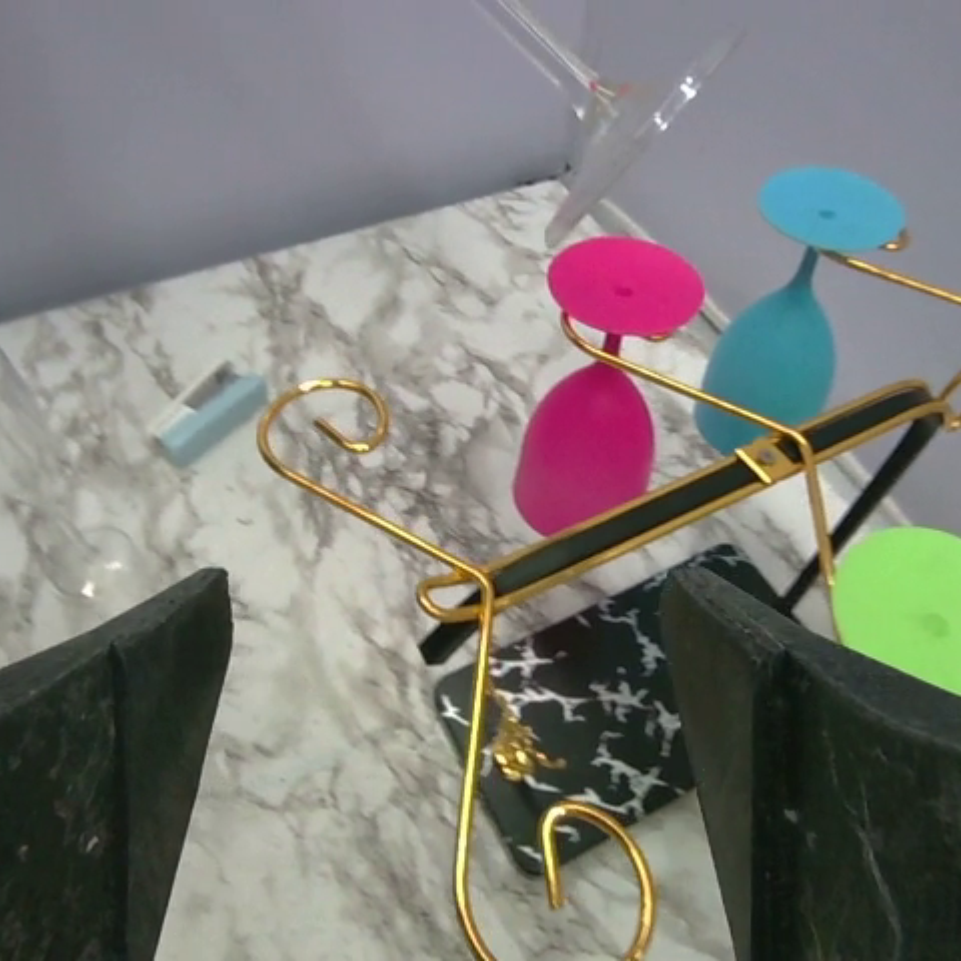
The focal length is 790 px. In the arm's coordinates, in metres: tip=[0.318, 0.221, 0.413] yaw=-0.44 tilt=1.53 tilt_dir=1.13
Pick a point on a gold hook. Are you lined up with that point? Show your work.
Gold hook: at (465, 569)
Going straight down, the gripper lands at: (442, 917)
Offset right in the image ≈ 0.007 m
Offset up in the image ≈ 0.073 m
Image right, in the arm's axes = (cos(yaw), sin(yaw)) = (cos(-0.44), sin(-0.44)) = (0.905, -0.426)
Image up, in the arm's axes = (-sin(yaw), cos(yaw)) = (0.426, 0.905)
Move = offset right × image right + offset up × image up = 0.007 × (0.905, -0.426) + 0.073 × (0.426, 0.905) = (0.037, 0.063) m
New position = tip + move = (0.318, 0.221) + (0.037, 0.063) = (0.355, 0.284) m
Length of the move = √(0.037² + 0.063²) = 0.073 m
Lined up (within 0.02 m)? 0.073 ≥ 0.02, so no
